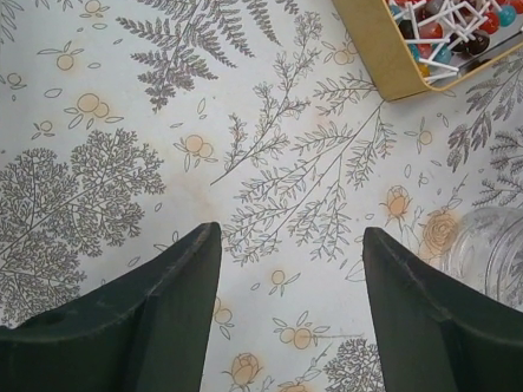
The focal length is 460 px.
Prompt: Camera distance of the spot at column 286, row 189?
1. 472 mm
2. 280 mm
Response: 2. 280 mm

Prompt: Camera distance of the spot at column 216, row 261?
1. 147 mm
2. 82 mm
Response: 1. 147 mm

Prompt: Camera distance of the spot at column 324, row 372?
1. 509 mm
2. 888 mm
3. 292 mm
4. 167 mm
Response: 3. 292 mm

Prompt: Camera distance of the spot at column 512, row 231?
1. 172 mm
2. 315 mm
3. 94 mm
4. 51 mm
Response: 2. 315 mm

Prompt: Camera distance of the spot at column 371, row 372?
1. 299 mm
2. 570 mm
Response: 1. 299 mm

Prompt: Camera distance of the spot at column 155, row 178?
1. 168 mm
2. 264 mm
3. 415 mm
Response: 2. 264 mm

